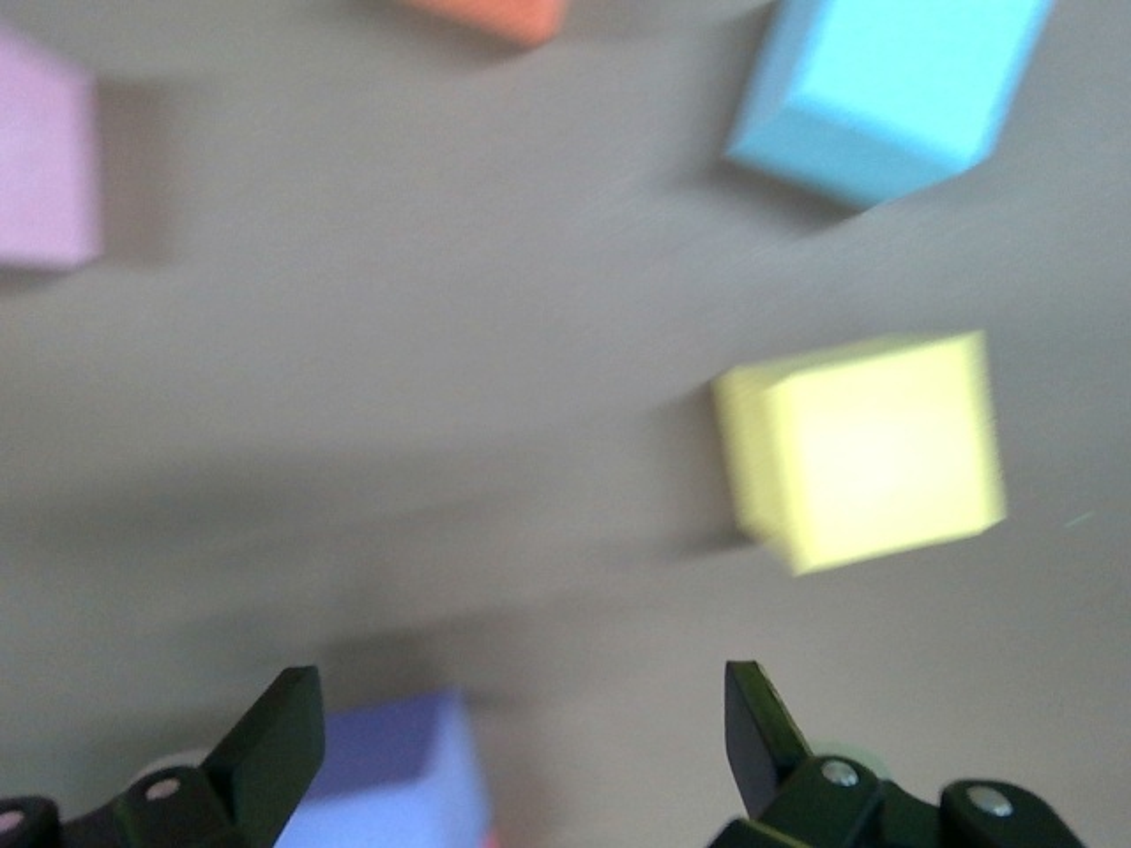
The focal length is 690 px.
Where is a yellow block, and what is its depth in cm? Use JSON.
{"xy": [861, 449], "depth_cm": 20.3}
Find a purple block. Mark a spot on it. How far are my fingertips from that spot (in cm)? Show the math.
Where the fingertips would meet: at (524, 675), depth ≈ 16.4 cm
Purple block: at (48, 133), depth ≈ 22.6 cm
Forward = object depth - fingertip depth = 22.6 - 16.4 = 6.2 cm
Right of the fingertips ≈ -16.3 cm
Down from the fingertips ≈ -15.7 cm
Straight-line distance = √(forward² + right² + down²) = √(6.2² + (-16.3)² + (-15.7)²) = 23.5 cm
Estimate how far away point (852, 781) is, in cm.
10.1
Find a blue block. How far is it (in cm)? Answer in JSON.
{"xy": [877, 98], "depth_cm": 19.0}
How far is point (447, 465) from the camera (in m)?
0.26
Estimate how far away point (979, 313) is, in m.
0.26
